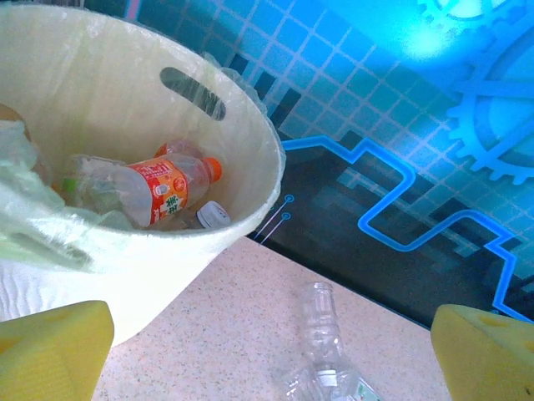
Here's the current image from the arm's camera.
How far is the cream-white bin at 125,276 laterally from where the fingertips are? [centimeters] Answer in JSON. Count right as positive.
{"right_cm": -9.5}

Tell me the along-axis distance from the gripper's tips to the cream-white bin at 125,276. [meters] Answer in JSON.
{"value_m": 0.097}

